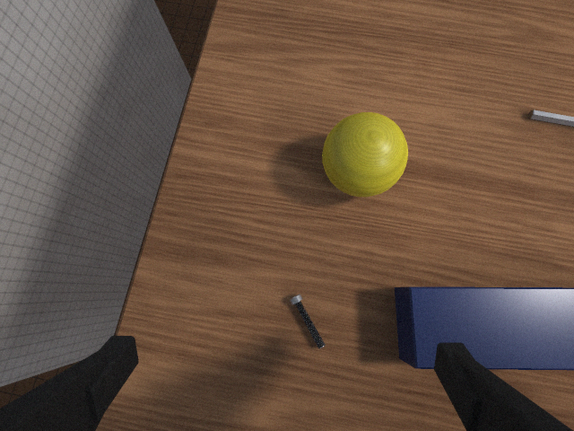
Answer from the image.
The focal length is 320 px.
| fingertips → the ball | 3.3 in. |
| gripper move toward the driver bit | Right by 5.5 in, up by 2.9 in and forward by 4.0 in. |
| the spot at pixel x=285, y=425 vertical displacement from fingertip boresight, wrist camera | Down by 2.4 in. |
